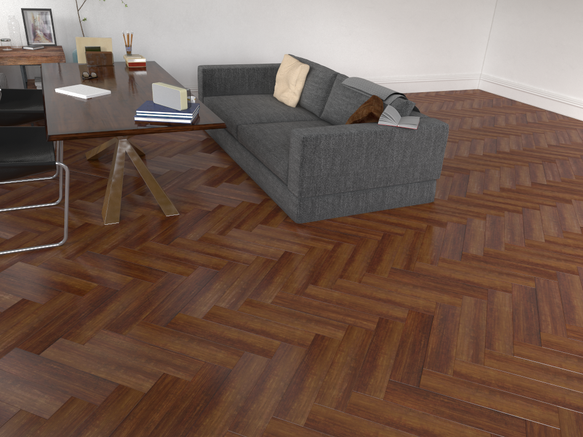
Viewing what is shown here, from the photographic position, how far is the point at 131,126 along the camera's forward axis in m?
2.96

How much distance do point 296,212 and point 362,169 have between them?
0.57 metres

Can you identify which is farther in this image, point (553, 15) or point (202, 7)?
point (553, 15)

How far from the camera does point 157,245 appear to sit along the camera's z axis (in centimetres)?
324

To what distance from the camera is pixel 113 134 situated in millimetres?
2880

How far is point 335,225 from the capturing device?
363 cm

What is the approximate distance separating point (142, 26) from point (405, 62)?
3.83m

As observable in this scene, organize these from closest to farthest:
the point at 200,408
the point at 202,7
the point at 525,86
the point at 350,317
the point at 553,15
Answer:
the point at 200,408 < the point at 350,317 < the point at 202,7 < the point at 553,15 < the point at 525,86

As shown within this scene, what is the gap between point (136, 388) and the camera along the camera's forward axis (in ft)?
7.07

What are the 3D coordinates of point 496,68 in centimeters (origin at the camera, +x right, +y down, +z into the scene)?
(323, -253, 794)

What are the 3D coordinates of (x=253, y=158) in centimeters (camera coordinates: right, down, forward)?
(-32, -60, 424)

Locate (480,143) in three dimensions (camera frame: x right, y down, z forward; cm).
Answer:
(210, -95, 559)

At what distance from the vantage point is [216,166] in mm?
4548

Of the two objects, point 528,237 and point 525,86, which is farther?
point 525,86

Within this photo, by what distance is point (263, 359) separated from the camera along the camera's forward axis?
2349 millimetres

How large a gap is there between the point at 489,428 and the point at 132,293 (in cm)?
188

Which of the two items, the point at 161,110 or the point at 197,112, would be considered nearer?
the point at 161,110

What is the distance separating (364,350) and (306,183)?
4.61ft

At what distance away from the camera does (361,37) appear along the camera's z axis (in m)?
7.07

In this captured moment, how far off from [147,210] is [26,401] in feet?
5.97

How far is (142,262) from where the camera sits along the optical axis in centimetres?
305

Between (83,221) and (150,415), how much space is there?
187 centimetres

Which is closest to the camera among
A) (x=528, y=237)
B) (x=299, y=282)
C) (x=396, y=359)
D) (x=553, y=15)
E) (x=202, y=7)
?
(x=396, y=359)
